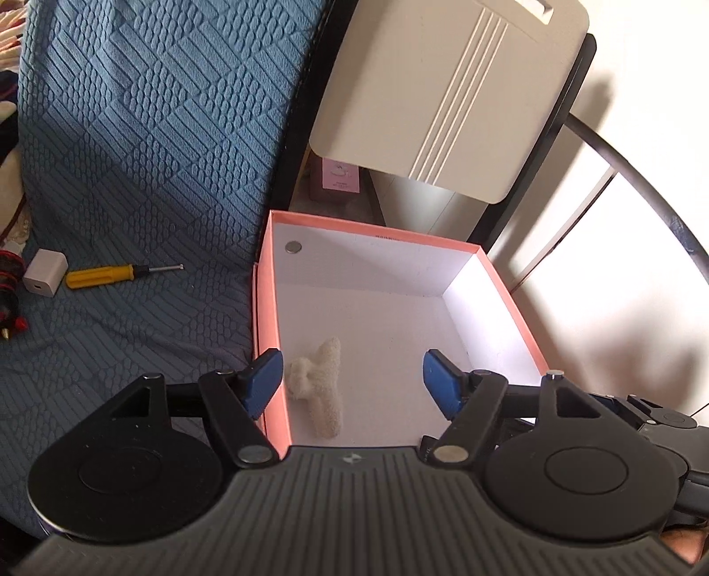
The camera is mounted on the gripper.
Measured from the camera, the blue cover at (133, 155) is 294 mm away.
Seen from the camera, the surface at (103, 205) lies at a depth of 321 mm.
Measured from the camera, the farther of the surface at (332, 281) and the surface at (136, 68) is the surface at (332, 281).
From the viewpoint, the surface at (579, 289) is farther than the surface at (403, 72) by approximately 146 mm.
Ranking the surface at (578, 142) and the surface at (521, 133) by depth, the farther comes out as the surface at (578, 142).
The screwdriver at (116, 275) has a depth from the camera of 332 mm.
